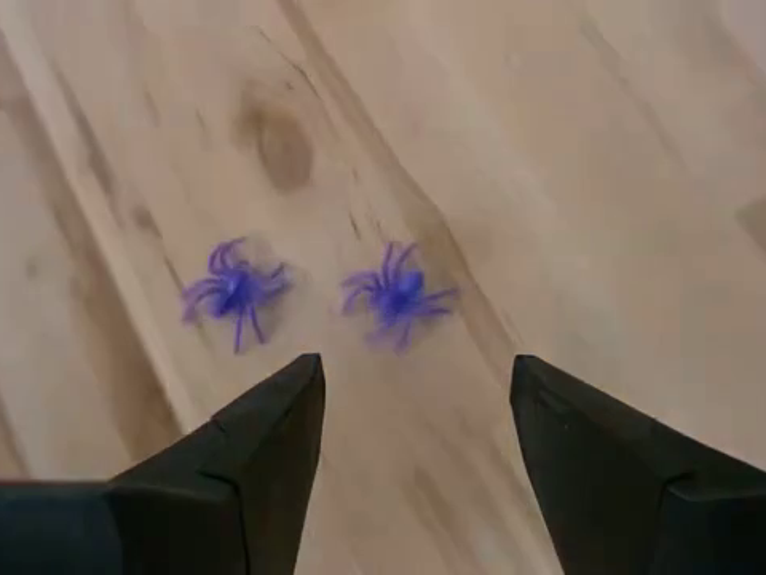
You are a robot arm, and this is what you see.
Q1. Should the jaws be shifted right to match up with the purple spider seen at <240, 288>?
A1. no

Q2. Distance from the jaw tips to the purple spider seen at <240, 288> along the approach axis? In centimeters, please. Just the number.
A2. 5.4

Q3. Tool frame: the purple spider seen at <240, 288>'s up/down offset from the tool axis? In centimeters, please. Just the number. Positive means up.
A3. 0.2

